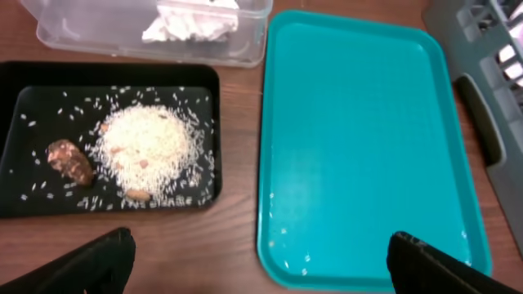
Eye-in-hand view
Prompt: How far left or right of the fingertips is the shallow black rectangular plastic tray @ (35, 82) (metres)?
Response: Best guess: 0.290 m to the left.

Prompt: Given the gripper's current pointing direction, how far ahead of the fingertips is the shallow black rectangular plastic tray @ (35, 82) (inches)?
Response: Close to 10.5 in.

